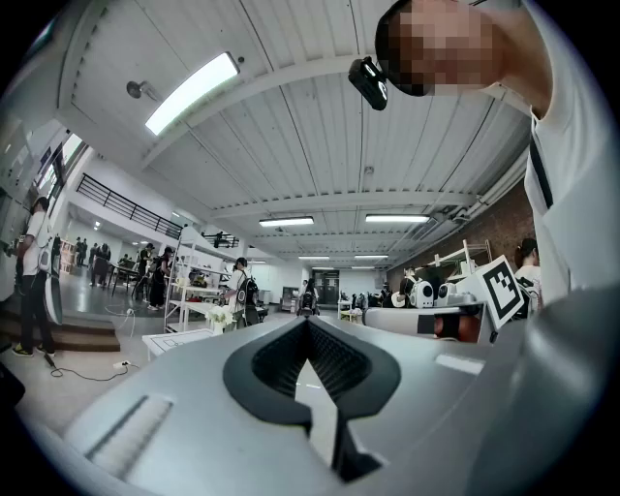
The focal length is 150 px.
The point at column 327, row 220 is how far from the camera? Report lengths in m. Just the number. 3.63
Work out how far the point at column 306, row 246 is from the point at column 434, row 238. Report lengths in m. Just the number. 4.28
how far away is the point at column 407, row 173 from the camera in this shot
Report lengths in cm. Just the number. 189
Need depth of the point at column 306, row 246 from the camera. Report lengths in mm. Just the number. 5246
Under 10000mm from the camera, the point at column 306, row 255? Yes.
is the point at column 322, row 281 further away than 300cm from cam Yes.
